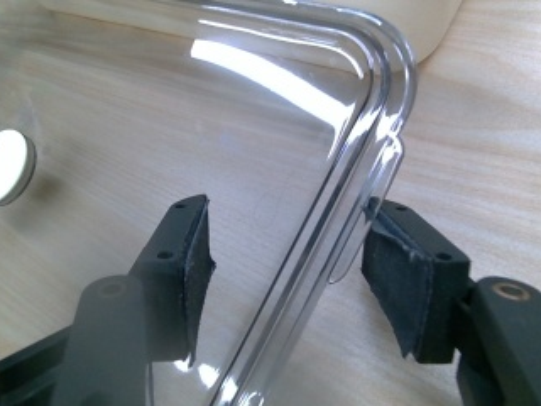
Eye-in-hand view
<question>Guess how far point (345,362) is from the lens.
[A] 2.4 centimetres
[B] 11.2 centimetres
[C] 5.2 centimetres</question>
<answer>[B]</answer>
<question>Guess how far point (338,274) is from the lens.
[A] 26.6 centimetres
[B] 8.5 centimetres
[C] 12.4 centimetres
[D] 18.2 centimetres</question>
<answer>[C]</answer>
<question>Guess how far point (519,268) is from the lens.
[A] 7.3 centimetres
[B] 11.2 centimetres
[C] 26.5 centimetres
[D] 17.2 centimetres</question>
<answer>[B]</answer>
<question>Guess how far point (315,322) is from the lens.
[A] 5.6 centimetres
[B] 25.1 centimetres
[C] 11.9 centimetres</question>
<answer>[C]</answer>
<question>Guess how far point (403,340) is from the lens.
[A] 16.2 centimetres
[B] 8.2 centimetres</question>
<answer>[B]</answer>
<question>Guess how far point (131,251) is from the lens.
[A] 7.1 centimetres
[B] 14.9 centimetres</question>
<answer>[B]</answer>
